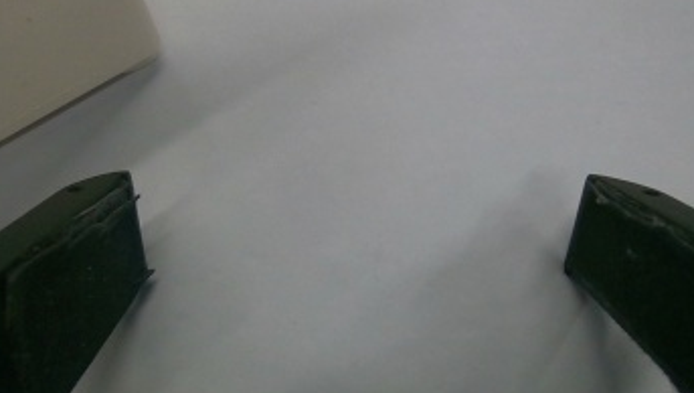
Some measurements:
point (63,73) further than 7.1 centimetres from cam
Yes.
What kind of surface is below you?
It's a plain, pale grey or white surface with soft shadows on it.
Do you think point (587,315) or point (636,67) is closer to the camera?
Point (587,315).
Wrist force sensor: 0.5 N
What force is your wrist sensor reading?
0.5 N
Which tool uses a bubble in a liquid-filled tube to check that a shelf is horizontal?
A spirit level
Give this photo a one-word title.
Gripper
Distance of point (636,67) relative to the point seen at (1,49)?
15.4 centimetres.
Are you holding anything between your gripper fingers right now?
No, the space between my fingers is empty.
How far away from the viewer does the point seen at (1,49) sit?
8.3 centimetres.
